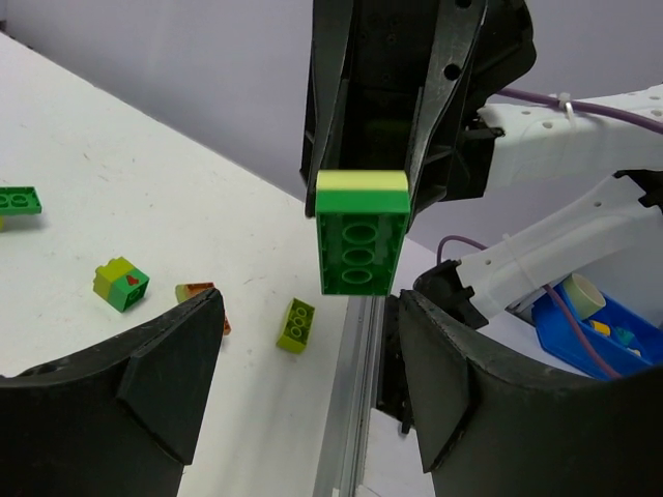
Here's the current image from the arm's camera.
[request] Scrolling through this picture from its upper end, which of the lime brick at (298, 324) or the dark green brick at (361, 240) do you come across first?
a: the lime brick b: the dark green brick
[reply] b
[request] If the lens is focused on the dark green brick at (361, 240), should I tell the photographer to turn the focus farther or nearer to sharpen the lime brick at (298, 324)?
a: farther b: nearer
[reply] a
